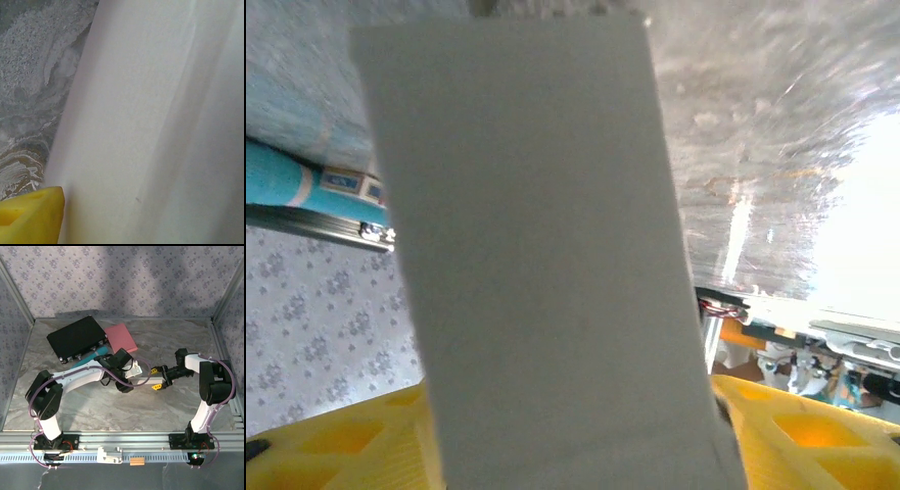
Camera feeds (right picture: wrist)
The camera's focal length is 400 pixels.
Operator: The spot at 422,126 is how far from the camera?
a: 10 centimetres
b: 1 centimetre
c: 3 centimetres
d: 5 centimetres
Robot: d
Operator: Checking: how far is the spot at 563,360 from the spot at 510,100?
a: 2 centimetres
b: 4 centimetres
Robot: b
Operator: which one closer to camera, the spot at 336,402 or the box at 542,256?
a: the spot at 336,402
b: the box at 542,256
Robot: b
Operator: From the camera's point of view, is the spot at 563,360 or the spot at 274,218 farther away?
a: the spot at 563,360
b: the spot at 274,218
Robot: b
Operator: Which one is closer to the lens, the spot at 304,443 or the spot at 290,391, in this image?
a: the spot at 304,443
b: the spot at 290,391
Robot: a
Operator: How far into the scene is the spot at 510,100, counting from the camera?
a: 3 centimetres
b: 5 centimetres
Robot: b
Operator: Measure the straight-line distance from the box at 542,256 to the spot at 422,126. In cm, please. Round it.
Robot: 2 centimetres
